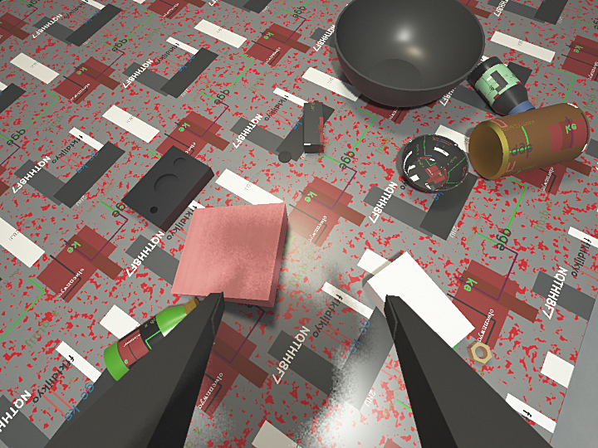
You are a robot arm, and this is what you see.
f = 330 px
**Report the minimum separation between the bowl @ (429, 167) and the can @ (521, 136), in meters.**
0.022

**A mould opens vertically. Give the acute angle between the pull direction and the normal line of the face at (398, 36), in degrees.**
46

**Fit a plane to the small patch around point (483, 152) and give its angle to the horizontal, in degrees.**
90

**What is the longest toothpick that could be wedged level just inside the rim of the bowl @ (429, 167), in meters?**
0.080

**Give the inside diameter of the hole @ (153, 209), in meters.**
0.010

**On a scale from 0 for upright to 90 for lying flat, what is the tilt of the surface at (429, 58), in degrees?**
50

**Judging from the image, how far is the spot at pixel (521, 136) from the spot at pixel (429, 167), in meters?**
0.106

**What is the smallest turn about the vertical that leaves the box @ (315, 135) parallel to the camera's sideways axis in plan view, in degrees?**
90

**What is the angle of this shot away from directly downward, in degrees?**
22

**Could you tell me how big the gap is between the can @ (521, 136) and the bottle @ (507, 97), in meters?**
0.008

